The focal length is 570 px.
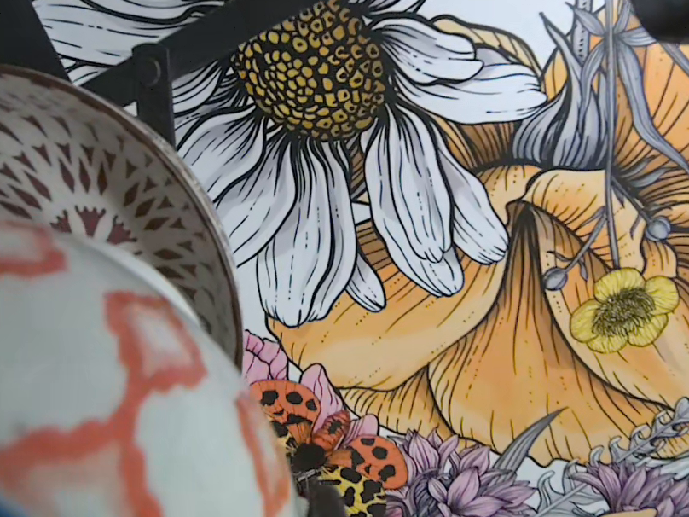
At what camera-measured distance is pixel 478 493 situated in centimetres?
46.3

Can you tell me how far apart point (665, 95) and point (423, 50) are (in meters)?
0.138

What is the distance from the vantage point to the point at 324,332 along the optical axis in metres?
0.400

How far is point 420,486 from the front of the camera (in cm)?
46.1

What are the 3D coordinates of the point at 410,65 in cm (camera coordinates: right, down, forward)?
(3.6, -10.3, 31.9)

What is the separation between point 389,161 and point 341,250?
63 millimetres

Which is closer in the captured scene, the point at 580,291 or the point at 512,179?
the point at 512,179

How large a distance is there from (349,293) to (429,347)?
6.7 centimetres

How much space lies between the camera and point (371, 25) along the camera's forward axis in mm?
309

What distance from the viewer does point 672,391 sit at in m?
0.422

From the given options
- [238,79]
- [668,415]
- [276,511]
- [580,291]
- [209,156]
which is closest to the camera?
[276,511]

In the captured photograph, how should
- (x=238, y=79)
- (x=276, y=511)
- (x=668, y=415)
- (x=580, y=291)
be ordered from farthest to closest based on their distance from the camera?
(x=668, y=415), (x=580, y=291), (x=238, y=79), (x=276, y=511)

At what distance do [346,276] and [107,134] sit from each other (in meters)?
0.264

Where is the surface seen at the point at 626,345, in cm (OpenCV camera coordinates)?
(18.2, 5.0, 40.5)

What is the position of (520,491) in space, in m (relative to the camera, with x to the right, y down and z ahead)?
(0.127, 0.158, 0.462)

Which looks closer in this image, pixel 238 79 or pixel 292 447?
pixel 238 79

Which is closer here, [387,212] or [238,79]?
[238,79]

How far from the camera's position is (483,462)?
450mm

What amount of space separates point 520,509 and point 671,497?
0.350 ft

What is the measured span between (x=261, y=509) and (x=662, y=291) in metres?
0.381

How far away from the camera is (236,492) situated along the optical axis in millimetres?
64

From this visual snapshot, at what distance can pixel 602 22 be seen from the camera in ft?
1.027

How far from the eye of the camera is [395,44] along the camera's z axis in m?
0.314
